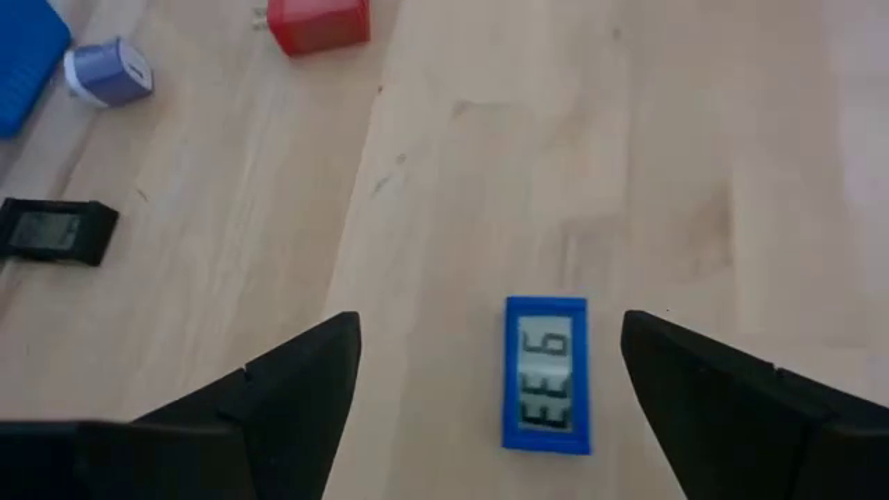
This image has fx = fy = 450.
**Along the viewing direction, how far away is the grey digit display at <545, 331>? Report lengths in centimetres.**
Looks like 19.3 cm.

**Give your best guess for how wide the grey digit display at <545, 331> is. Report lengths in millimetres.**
Roughly 22 mm.

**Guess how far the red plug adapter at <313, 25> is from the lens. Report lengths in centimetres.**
About 26.5 cm.

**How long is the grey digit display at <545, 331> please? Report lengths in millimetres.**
It's 46 mm long.

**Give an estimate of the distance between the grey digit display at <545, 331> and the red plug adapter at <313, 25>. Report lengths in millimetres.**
Around 220 mm.

